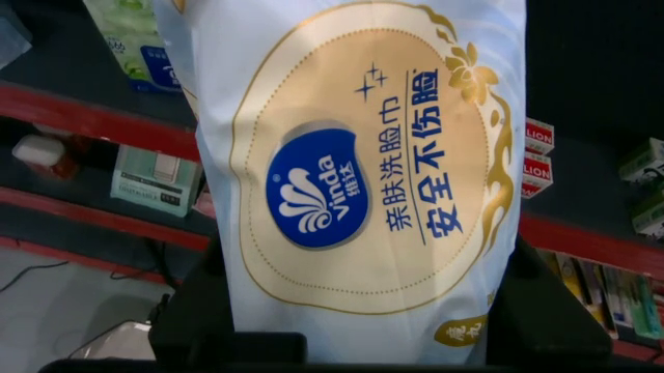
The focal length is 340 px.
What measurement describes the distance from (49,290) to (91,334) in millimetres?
207

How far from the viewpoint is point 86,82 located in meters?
0.405

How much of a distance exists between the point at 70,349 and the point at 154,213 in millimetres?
626

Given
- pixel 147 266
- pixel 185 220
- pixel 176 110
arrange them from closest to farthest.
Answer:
pixel 176 110, pixel 185 220, pixel 147 266

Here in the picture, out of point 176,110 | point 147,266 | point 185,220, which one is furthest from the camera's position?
point 147,266

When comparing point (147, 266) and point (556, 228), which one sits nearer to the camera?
point (556, 228)

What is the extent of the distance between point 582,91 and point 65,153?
968 mm

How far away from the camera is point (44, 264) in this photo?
3.641 feet

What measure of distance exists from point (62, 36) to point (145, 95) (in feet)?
0.494

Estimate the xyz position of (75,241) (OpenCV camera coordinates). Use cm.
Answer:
(-80.4, 17.1, 107.3)

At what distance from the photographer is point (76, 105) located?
393mm

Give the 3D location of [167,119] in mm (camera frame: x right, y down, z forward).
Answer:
(-187, -80, 392)

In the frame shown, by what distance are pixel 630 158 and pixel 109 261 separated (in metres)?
1.281

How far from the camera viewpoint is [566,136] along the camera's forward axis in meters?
0.462

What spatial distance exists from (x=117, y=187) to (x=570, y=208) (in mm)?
841

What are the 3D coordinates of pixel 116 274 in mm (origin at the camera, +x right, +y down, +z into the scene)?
(-694, 282, 1109)

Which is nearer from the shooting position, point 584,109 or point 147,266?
point 584,109

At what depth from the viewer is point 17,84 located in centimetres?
39.6

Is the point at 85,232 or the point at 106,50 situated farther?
the point at 85,232

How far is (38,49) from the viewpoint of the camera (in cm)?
42.2

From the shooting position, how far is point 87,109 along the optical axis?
392mm

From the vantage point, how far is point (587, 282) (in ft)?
2.609

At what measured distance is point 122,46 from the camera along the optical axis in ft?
1.143
